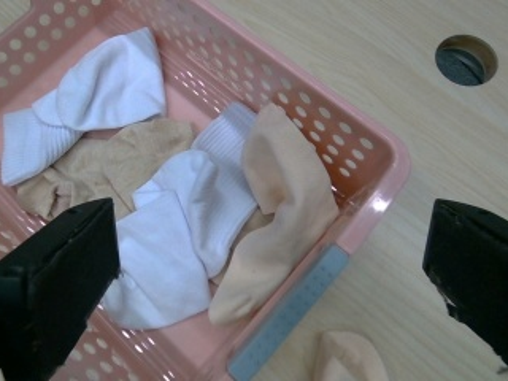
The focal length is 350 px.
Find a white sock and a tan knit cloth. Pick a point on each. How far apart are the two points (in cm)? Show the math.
White sock: pixel (157, 294), depth ≈ 23.5 cm
Tan knit cloth: pixel (103, 169), depth ≈ 25.4 cm
Difference in the image plane ≈ 9.7 cm
Depth difference = 25.4 - 23.5 = 1.9 cm
Distance = sqrt(difference in the image plane^2 + depth difference^2) = sqrt(9.7^2 + 1.9^2) = 9.9 cm
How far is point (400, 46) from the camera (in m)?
0.290
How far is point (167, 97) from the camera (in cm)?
28.8
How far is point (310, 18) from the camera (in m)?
0.302
